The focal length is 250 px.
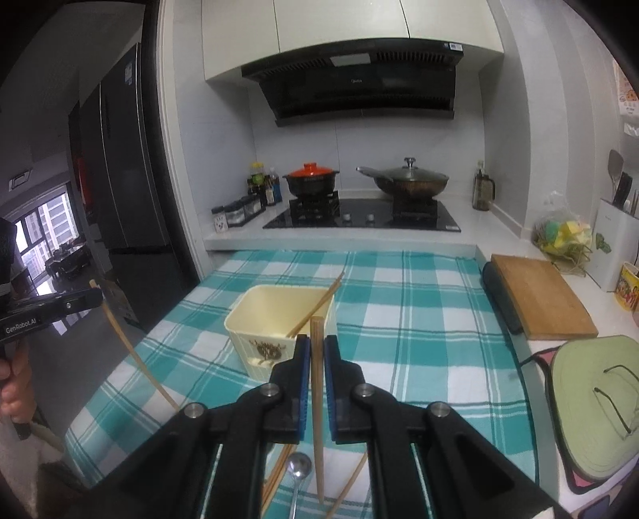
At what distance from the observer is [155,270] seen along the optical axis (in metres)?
1.082

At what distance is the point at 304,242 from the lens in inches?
32.30

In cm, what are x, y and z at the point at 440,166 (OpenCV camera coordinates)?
(62.9, -55.1, 103.1)

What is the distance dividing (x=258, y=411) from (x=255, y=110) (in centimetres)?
147.7

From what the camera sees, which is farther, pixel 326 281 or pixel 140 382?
pixel 326 281

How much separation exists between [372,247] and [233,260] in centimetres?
48.9

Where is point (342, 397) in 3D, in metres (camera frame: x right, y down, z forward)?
(0.009, 0.042, 0.077)

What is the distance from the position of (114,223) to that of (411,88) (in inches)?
66.53

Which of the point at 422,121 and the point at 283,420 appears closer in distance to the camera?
the point at 283,420

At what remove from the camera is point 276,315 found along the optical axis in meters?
0.471

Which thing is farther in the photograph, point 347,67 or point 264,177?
point 264,177

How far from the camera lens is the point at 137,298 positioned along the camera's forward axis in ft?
4.397

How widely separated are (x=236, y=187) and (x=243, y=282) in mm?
649

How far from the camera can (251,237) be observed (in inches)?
35.04

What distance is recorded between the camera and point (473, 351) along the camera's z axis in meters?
0.383

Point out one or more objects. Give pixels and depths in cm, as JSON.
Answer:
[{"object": "brass stag emblem", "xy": [268, 351], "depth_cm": 34.3}, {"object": "cream ribbed plastic utensil holder", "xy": [248, 339], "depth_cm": 34.6}, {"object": "small steel spoon", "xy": [298, 475], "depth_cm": 24.4}, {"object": "teal-and-white checked cloth", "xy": [419, 319], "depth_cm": 48.8}]

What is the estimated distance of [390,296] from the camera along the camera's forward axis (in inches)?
22.60

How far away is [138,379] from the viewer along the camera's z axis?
40.1cm
